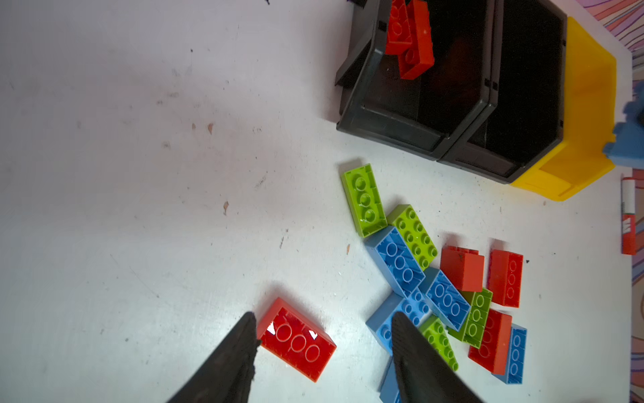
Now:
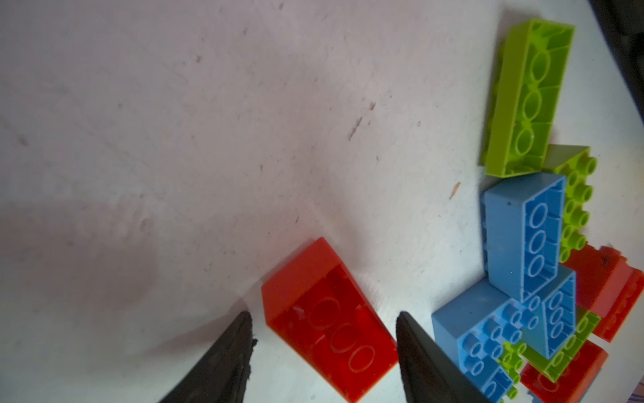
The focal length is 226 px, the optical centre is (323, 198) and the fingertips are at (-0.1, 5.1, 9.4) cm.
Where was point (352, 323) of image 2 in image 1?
[300, 334]
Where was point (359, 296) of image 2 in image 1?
[298, 320]
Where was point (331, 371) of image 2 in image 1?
[296, 363]
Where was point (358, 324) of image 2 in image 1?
[305, 334]
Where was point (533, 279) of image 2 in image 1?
[411, 283]
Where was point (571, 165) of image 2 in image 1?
[402, 217]
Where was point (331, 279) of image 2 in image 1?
[282, 314]
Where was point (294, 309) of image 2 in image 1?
[268, 333]
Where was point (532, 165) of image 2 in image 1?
[381, 224]
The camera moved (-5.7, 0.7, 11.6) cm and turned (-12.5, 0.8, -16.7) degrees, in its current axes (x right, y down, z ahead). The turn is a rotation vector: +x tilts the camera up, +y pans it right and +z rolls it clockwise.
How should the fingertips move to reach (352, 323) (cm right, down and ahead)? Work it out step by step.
Match in image 1: (300, 334)
Lens distortion: small
Corrected for the turn = (300, 334) rotated by (12.5, -0.8, 16.7) degrees = (271, 263)
Parallax in x = 271 - 352 = -81 px
Pixels from centre = 271 - 323 = -52 px
Depth = (focal length * move right - pixels from centre * move ahead) / parallax = (226 * (-5.7) - (-52) * 11.6) / (-81) = (-1288.2 - (-603.2)) / (-81) = -685 / (-81) = 8.5 cm
Right of the camera: about 1.1 cm
Down from the camera: about 4.4 cm
From the fingertips = (right, down, depth) - fingertips = (1.1, 4.4, 8.5) - (-0.1, 5.1, 9.4) = (1.2, -0.7, -0.9) cm
Would the fingertips close on that exact spot? maybe
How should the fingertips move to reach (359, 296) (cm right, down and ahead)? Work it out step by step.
Match in image 1: (298, 320)
Lens distortion: small
Corrected for the turn = (298, 320) rotated by (12.5, -0.8, 16.7) degrees = (272, 252)
Parallax in x = 272 - 359 = -87 px
Pixels from centre = 272 - 323 = -51 px
Depth = (focal length * move right - pixels from centre * move ahead) / parallax = (226 * (-5.7) - (-51) * 11.6) / (-87) = (-1288.2 - (-591.6)) / (-87) = -696.6 / (-87) = 8.0 cm
Right of the camera: about 1.3 cm
Down from the camera: about 3.3 cm
From the fingertips = (right, down, depth) - fingertips = (1.3, 3.3, 8.0) - (-0.1, 5.1, 9.4) = (1.4, -1.8, -1.4) cm
Would the fingertips close on that exact spot? no
